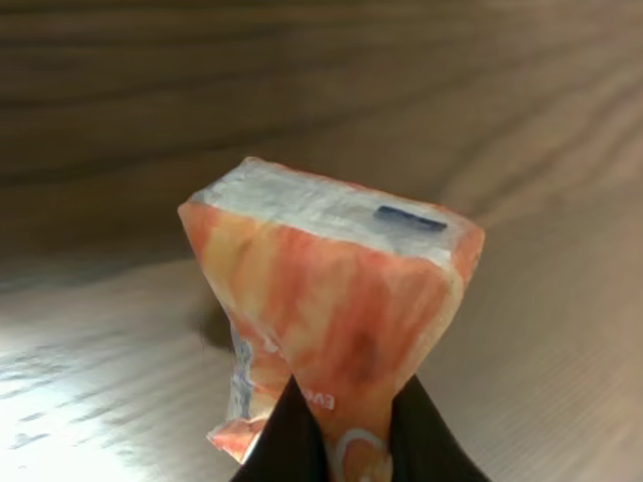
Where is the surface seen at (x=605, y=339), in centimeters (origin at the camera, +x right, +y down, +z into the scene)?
(16.1, 5.6, 26.5)

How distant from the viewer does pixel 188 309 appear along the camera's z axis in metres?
0.137

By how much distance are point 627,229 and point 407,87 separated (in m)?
0.175

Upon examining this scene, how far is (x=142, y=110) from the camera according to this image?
12.1cm

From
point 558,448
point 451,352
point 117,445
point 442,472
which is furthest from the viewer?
point 558,448

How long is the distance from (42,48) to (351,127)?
85 millimetres

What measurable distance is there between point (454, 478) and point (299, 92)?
114 mm

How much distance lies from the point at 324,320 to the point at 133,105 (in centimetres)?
7.9

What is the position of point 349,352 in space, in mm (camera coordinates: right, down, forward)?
(5, 18, 77)

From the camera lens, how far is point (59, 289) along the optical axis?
0.119 meters

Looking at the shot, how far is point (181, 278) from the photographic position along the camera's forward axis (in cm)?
13.4

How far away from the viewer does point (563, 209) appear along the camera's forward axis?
0.222m

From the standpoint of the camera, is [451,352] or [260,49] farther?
[451,352]

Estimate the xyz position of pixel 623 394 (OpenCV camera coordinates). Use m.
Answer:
(0.187, 0.095, 0.289)

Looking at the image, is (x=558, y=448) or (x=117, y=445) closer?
(x=117, y=445)

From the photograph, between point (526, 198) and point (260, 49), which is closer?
point (260, 49)

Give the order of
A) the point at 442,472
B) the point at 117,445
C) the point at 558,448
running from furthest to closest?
the point at 558,448, the point at 117,445, the point at 442,472

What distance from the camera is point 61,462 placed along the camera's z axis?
5.00 inches

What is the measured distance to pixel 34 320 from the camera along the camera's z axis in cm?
11.8

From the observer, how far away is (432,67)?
16.6 cm

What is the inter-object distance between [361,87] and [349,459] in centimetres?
11.5

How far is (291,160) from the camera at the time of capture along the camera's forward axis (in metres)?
0.145

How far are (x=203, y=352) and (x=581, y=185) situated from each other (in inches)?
7.53
